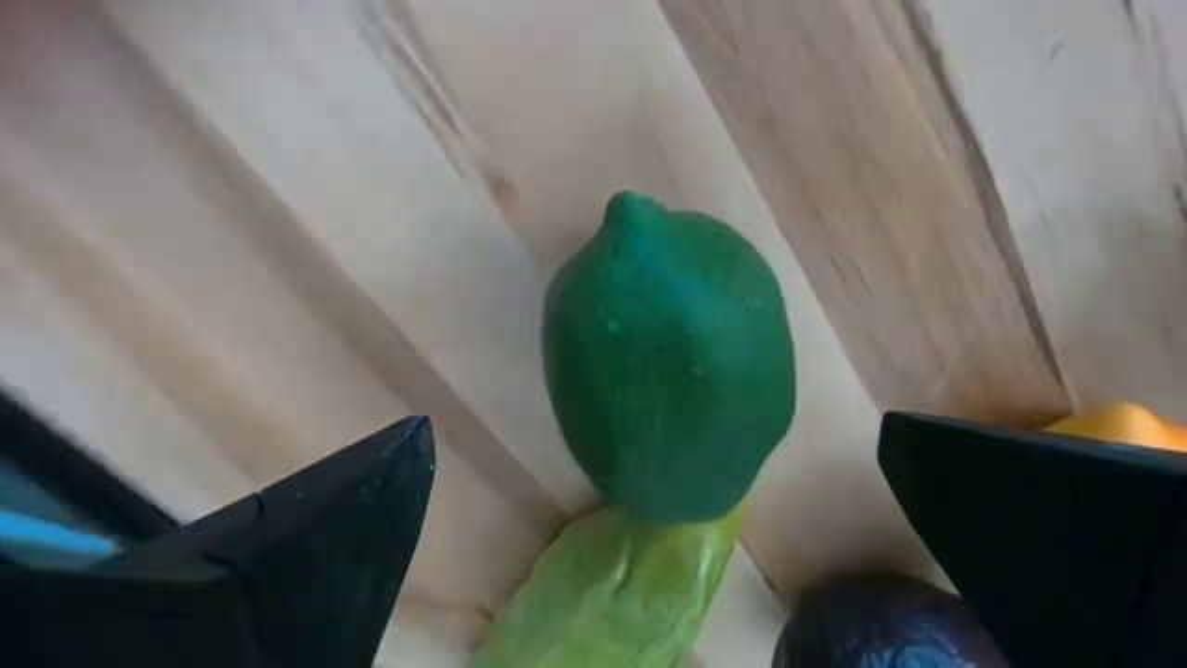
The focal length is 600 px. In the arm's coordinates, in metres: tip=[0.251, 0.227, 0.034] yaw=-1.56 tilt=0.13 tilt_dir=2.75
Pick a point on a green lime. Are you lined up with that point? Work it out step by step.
Green lime: pixel (668, 359)
Going straight down, the gripper lands at: (664, 437)
Gap right in the image ≈ 0.000 m
Gap up in the image ≈ 0.016 m
Image right, in the arm's axes = (cos(yaw), sin(yaw)) = (cos(-1.56), sin(-1.56)) = (0.011, -1.000)
Image up, in the arm's axes = (-sin(yaw), cos(yaw)) = (1.000, 0.011)
Move = gap right · image right + gap up · image up = 0.000 · (0.011, -1.000) + 0.016 · (1.000, 0.011) = (0.016, 0.000) m
New position = tip + move = (0.251, 0.227) + (0.016, 0.000) = (0.267, 0.227) m
Length of the move = √(0.016² + 0.000²) = 0.016 m
Lined up (within 0.02 m)? 0.016 < 0.02, so yes
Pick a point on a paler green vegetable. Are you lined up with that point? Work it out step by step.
Paler green vegetable: pixel (612, 594)
Going straight down, the gripper lands at: (664, 437)
Gap right in the image ≈ -0.010 m
Gap up in the image ≈ -0.055 m
Image right, in the arm's axes = (cos(yaw), sin(yaw)) = (cos(-1.56), sin(-1.56)) = (0.011, -1.000)
Image up, in the arm's axes = (-sin(yaw), cos(yaw)) = (1.000, 0.011)
Move = gap right · image right + gap up · image up = -0.010 · (0.011, -1.000) + (-0.055) · (1.000, 0.011) = (-0.055, 0.009) m
New position = tip + move = (0.251, 0.227) + (-0.055, 0.009) = (0.196, 0.236) m
Length of the move = √((-0.055)² + 0.009²) = 0.056 m
Lined up (within 0.02 m)? 0.056 ≥ 0.02, so no
